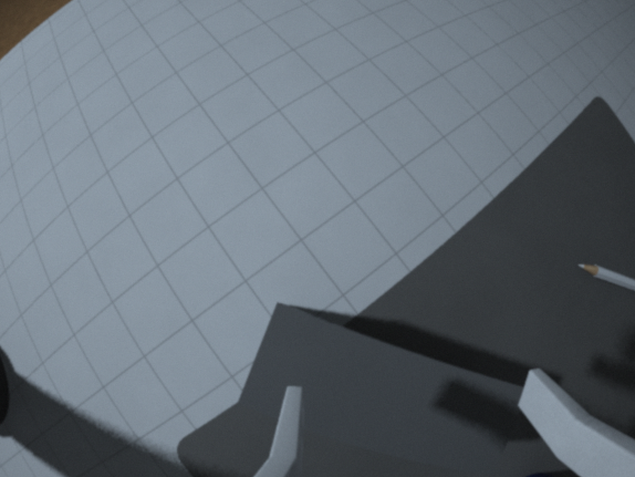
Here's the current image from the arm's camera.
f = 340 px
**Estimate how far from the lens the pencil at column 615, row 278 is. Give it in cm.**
about 21.2 cm

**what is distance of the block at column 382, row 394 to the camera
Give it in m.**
about 0.145 m

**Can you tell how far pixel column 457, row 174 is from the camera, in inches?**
about 9.3 in

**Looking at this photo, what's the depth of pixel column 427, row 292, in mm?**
about 216 mm

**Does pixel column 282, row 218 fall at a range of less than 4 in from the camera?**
no

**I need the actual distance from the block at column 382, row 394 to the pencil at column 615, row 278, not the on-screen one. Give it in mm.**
about 235 mm

